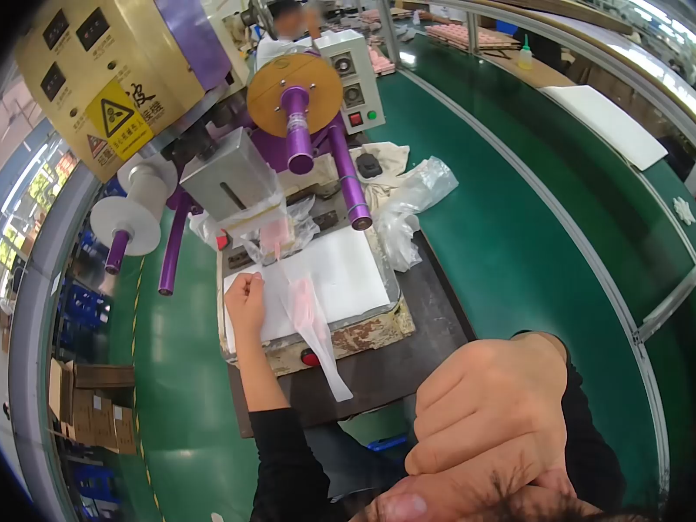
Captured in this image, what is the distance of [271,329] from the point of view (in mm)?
495

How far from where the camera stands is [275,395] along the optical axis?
0.426m

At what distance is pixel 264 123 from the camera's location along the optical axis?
1.212ft

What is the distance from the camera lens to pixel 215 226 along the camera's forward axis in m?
0.463

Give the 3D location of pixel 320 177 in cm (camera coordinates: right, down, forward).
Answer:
(-7.0, -20.4, 63.7)

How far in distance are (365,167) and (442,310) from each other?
37.7 cm

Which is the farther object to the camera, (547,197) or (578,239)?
(547,197)

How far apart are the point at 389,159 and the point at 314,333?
454 mm

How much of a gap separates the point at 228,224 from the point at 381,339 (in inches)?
14.15

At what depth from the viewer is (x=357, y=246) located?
0.518m

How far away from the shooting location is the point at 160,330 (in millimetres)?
1806

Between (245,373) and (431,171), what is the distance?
20.78 inches

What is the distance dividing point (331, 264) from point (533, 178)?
50.8 cm

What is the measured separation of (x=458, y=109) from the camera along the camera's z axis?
0.689 meters

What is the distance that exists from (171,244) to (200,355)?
2119 mm

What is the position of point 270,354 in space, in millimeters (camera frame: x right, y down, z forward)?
(-153, 182, 486)

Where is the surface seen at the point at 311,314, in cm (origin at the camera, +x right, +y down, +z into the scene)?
(-6.5, 9.4, 46.2)

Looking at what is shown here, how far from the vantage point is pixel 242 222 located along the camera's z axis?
1.521 ft

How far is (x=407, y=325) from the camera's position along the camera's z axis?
503mm
